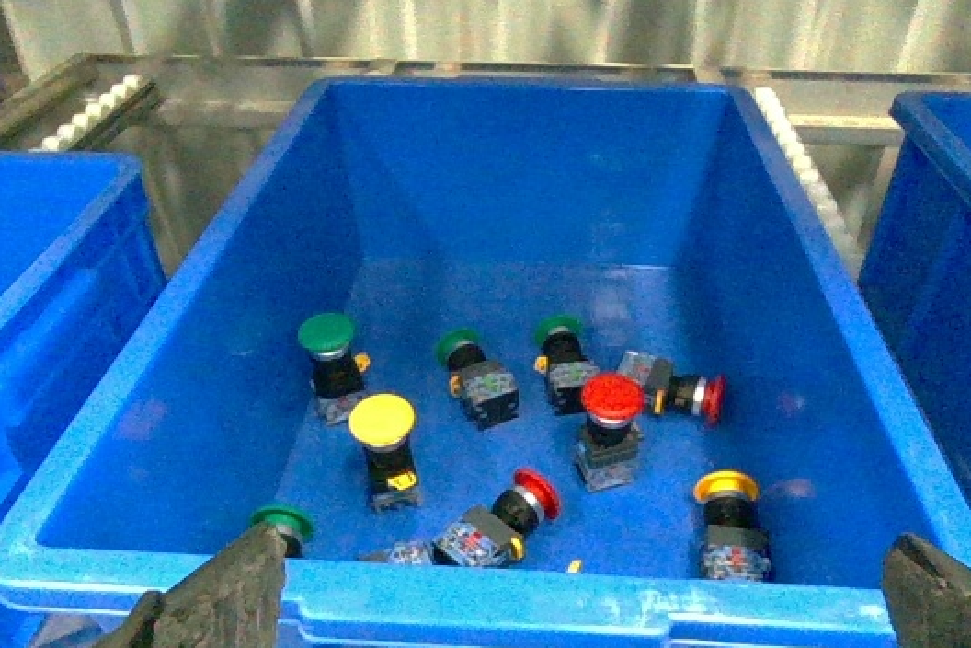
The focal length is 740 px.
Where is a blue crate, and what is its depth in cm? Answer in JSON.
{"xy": [420, 207], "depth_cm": 69.5}
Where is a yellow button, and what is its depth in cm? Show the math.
Pixel: (383, 418)
Edge pixels: (348, 421), (414, 421)
Size in pixels = 414 - 348 = 66 px
Physical size ≈ 4.1 cm
Distance = focal length * physical size / size in pixels = 740 * 4.1 / 66 = 46.0 cm
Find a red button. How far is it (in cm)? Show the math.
Pixel: (611, 398)
Edge pixels: (582, 397), (642, 397)
Size in pixels = 642 - 582 = 60 px
Physical size ≈ 3.9 cm
Distance = focal length * physical size / size in pixels = 740 * 3.9 / 60 = 48.1 cm
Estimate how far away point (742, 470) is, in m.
0.493
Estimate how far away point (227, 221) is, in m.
0.443
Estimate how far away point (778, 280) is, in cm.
46.3
